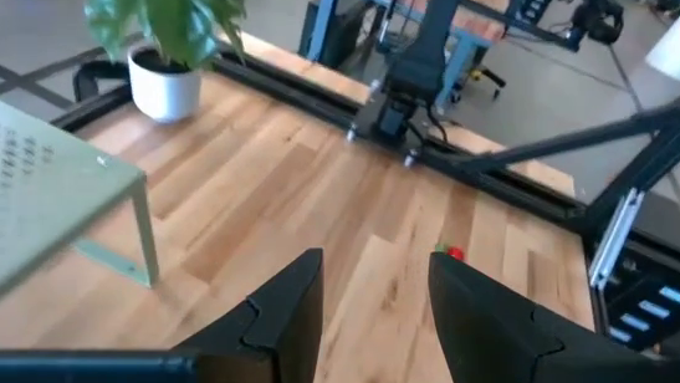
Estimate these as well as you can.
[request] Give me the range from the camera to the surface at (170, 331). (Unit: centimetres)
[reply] 37.5 cm
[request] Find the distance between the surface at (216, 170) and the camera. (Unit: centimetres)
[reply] 55.0 cm
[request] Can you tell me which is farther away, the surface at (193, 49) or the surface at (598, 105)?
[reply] the surface at (598, 105)
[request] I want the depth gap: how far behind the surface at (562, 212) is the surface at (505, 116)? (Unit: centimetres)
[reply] 219.9 cm
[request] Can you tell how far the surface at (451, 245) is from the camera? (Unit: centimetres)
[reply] 56.4 cm
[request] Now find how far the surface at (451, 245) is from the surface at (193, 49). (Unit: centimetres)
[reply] 41.7 cm
